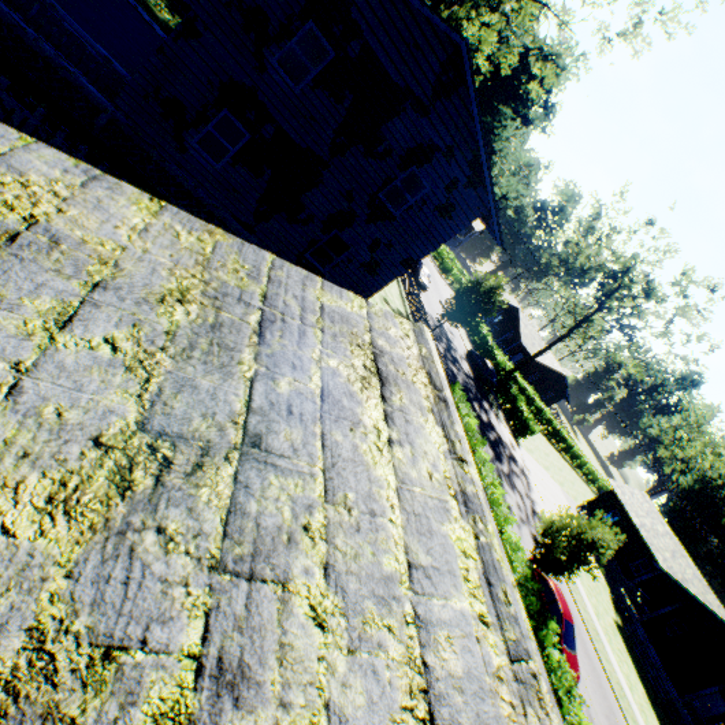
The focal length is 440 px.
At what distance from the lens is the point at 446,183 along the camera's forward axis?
1491 centimetres

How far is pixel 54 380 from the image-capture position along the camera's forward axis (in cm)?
153

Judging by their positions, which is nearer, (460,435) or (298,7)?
(460,435)

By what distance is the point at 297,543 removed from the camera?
1569 millimetres

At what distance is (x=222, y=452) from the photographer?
1.67 m

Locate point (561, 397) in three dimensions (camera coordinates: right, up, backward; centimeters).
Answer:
(3092, -529, -6610)

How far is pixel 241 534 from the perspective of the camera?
1.49 metres

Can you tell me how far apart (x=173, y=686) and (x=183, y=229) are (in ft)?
7.36

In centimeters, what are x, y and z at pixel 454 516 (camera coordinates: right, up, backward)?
(44, -72, -209)

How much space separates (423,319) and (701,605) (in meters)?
29.5

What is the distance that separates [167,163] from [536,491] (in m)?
33.9

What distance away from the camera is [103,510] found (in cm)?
133

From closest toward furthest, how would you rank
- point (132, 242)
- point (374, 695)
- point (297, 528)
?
point (374, 695), point (297, 528), point (132, 242)

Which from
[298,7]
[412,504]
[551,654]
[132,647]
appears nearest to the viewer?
[132,647]

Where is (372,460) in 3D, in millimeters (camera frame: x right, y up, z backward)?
(55, -450, -2064)

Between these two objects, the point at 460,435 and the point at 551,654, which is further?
the point at 551,654

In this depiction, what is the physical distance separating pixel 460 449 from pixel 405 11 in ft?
45.8

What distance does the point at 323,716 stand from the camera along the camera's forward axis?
49.2 inches

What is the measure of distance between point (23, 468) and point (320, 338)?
1.51 m

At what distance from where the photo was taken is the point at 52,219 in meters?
2.08

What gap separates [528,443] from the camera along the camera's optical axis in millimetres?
44765

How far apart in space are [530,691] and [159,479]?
151 centimetres

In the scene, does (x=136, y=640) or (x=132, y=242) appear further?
(x=132, y=242)
